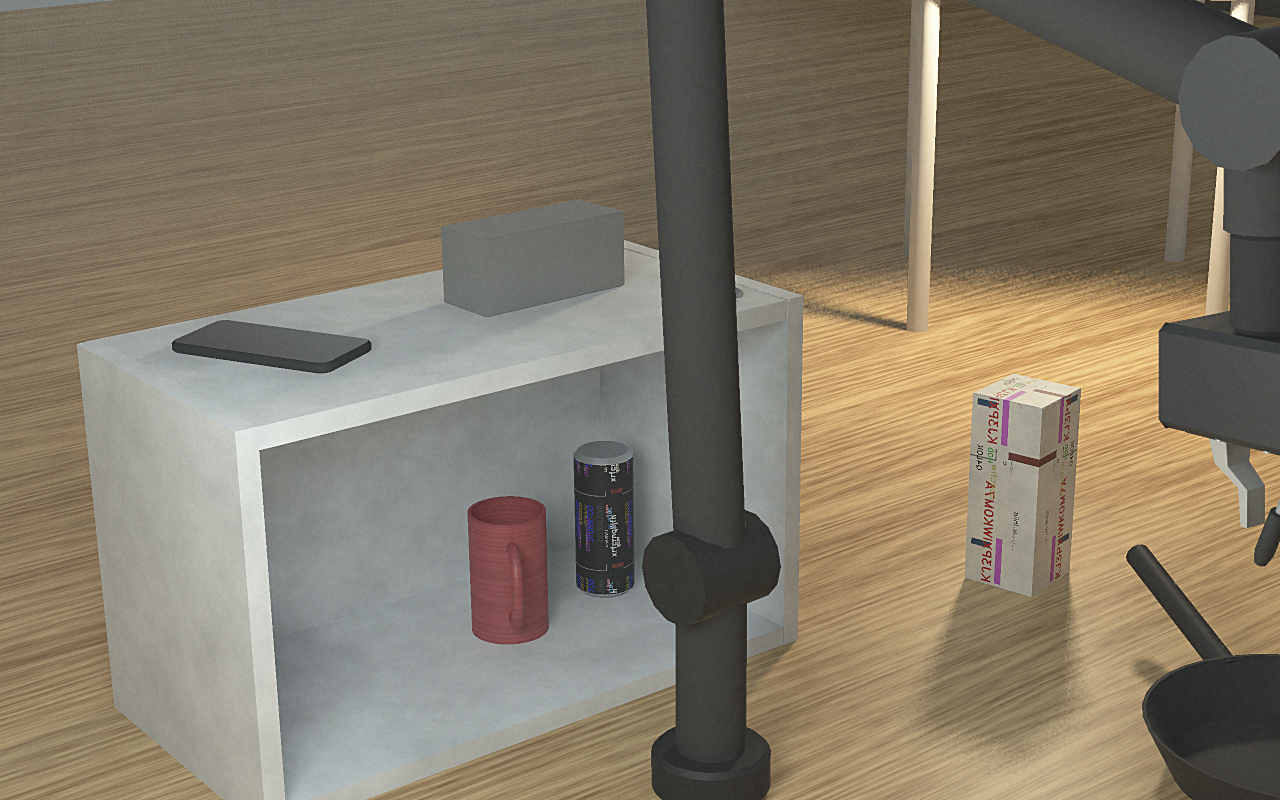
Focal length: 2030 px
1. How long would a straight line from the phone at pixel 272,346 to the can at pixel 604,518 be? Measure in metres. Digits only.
0.4
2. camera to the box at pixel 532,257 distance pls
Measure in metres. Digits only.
1.6
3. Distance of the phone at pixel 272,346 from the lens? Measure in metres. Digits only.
1.5
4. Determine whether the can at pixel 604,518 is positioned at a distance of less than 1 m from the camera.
no
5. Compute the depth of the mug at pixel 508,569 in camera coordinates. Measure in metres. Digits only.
1.7
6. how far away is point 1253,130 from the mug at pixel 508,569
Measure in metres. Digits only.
0.9
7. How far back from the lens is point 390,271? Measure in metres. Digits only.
3.0
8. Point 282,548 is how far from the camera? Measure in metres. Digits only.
1.7
